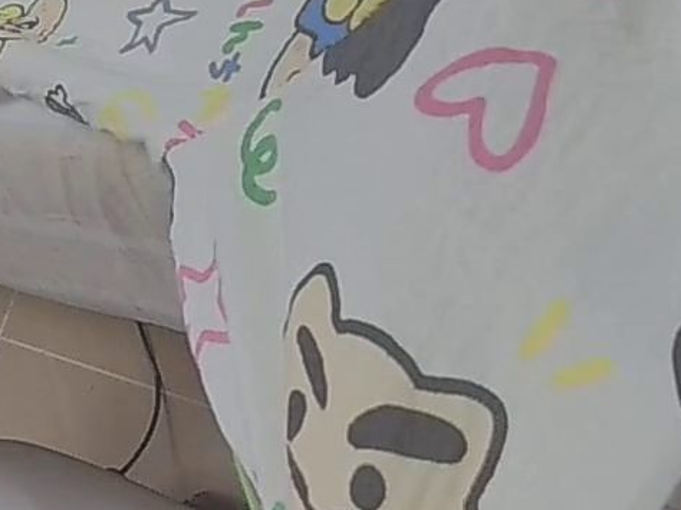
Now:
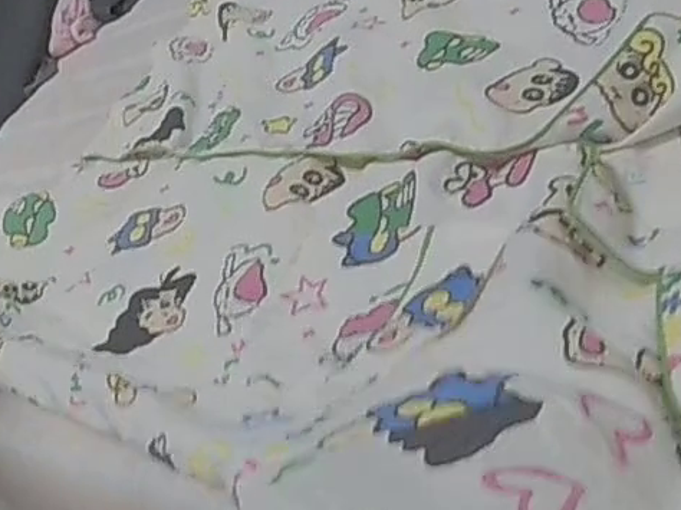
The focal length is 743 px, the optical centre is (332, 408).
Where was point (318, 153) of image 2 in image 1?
out of view
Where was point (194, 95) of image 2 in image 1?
out of view
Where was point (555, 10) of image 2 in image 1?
out of view
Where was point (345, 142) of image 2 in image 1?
out of view
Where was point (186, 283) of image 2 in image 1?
out of view
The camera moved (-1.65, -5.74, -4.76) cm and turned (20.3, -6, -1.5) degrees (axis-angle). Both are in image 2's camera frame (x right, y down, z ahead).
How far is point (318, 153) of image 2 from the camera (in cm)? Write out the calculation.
Match in image 1: out of view, so can't triangulate
Depth ≈ 39.5 cm
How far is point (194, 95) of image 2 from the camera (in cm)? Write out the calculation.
Match in image 1: out of view, so can't triangulate
Depth ≈ 51.9 cm
